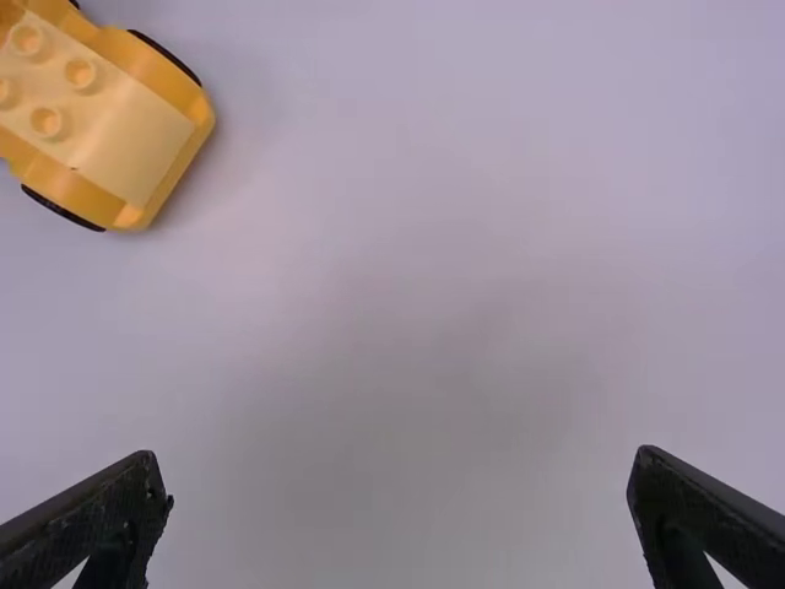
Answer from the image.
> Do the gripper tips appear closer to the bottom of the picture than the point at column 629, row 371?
yes
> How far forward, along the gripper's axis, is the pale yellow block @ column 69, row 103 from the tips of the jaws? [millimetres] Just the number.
73
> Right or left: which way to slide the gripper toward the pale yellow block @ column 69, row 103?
left
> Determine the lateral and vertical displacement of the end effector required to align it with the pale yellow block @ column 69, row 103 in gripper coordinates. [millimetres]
left by 91, then up by 64
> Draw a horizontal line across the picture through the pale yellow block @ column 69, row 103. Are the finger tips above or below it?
below
